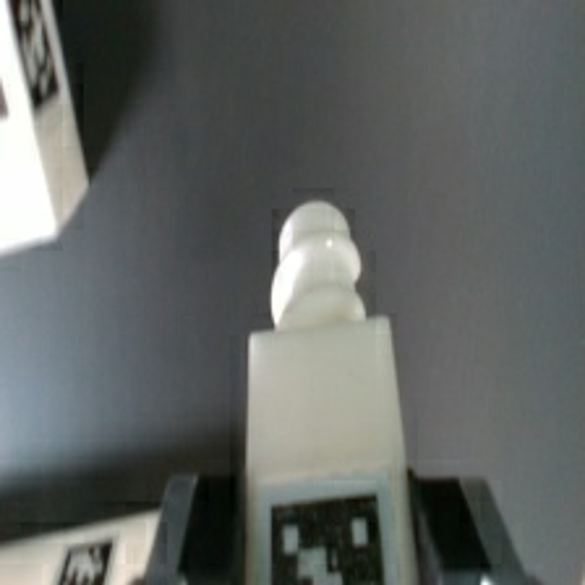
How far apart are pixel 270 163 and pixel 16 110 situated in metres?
0.082

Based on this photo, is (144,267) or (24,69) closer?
(24,69)

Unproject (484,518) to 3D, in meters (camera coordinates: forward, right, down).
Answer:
(0.077, 0.035, 0.024)

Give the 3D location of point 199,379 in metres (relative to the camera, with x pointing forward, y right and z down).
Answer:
(0.178, -0.042, 0.022)

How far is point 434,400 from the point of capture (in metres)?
0.196

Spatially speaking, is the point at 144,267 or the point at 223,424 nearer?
the point at 144,267

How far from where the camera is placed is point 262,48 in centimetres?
15.1

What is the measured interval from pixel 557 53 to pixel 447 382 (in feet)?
0.293

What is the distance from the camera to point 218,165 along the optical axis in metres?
0.158

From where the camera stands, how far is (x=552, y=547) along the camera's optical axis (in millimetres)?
228

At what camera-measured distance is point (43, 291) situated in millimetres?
161

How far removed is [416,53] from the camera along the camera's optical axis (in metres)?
0.158

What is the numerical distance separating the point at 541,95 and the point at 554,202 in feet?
0.094

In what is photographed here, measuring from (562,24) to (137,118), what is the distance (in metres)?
0.165

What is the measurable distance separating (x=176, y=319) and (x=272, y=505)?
0.105m

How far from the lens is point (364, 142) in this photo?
163mm

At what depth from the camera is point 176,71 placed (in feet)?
0.488

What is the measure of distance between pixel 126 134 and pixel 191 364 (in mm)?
58

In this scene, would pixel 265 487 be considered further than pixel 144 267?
No

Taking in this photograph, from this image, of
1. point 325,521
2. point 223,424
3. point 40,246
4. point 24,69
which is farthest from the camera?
point 223,424

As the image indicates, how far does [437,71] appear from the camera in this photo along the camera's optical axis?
0.527 feet

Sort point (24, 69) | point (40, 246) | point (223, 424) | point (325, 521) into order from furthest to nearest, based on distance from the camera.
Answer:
point (223, 424) > point (40, 246) > point (24, 69) > point (325, 521)

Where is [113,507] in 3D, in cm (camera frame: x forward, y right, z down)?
(18.8, -8.3, 5.6)
